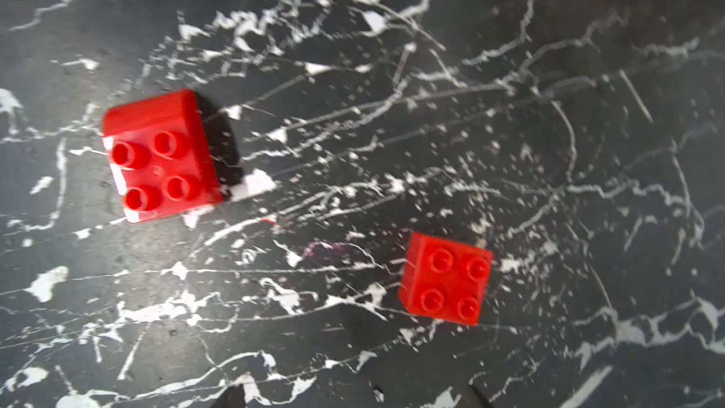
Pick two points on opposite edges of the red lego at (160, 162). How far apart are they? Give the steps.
True span ≈ 4.4 cm
Edge pixels: (144, 99), (174, 213)
Span in the image = √((174 − 144)² + (213 − 99)²) = 118 px
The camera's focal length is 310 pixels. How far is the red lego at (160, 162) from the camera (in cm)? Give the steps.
Depth = focal length × true span ÷ span in the image = 310 × 4.4 ÷ 118 = 11.6 cm
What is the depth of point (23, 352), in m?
0.144
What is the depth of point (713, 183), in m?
0.164
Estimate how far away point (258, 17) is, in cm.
13.8
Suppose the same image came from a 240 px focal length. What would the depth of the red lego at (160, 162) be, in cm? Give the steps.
Depth = focal length × true span ÷ span in the image = 240 × 4.4 ÷ 118 = 8.9 cm
